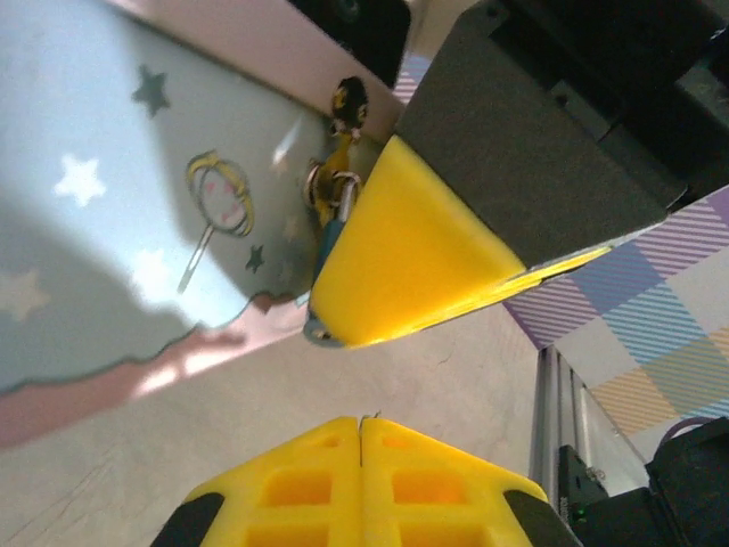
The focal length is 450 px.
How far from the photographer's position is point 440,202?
0.079 meters

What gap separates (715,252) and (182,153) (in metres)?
0.654

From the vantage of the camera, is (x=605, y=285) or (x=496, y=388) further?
(x=605, y=285)

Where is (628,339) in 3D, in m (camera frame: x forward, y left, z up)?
(0.605, -0.369, -0.087)

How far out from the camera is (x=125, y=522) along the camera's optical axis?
0.149 meters

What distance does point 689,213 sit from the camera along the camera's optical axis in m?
0.534

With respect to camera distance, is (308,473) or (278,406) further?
(278,406)

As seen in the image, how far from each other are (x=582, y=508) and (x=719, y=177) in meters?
0.371

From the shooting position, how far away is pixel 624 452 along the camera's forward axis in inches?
23.31

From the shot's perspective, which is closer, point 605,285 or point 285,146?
point 285,146

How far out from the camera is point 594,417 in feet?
1.901

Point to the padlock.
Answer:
(332, 234)

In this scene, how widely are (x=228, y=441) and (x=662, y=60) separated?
0.635ft

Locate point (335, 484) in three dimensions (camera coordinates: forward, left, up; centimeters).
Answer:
(6.6, 0.3, -3.1)

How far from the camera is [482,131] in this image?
0.266ft

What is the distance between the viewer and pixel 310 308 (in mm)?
95

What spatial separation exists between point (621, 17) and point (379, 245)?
0.211 feet

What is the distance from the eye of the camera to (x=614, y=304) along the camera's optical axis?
599mm
